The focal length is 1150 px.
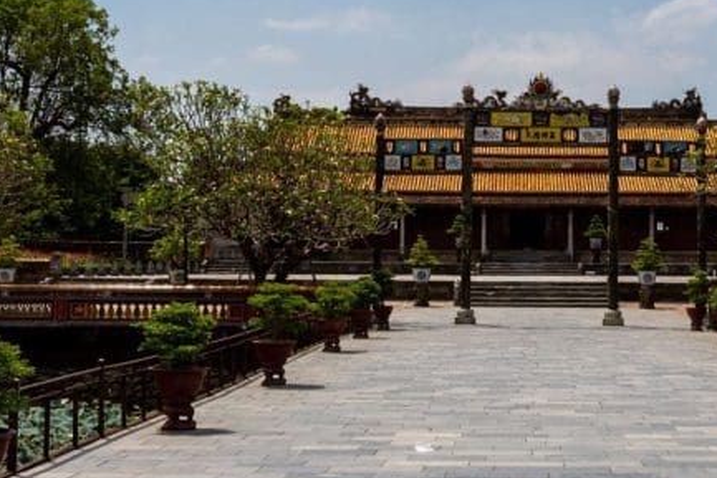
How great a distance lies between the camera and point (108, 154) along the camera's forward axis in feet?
203

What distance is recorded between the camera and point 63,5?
195ft

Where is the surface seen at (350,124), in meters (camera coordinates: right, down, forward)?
(-0.37, -6.02, 61.19)

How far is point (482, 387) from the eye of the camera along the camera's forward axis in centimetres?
1915

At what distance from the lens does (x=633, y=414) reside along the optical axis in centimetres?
1590

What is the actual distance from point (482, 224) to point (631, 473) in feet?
144

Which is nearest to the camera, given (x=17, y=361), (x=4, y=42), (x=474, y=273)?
(x=17, y=361)

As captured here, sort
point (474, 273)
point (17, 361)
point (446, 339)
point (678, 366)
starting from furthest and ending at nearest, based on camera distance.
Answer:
1. point (474, 273)
2. point (446, 339)
3. point (678, 366)
4. point (17, 361)

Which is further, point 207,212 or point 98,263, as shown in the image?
point 98,263

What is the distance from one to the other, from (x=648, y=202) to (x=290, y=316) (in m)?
34.7

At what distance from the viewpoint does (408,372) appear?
2167 centimetres

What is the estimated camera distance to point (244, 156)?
38.5m

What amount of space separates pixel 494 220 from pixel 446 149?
8.12 meters

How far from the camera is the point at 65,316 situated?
1264 inches

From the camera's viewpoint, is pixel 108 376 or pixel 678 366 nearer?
pixel 108 376

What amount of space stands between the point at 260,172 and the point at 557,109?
1002cm

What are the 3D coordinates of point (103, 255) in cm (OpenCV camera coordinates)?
(-1210, 74, 5859)

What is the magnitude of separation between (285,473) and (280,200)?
25.6m

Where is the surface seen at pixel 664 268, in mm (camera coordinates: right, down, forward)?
(13752, 1390, 50570)

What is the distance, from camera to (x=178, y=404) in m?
15.2

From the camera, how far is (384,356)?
25074 millimetres

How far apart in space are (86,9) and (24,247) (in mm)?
12355

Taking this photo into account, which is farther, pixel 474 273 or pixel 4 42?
pixel 4 42
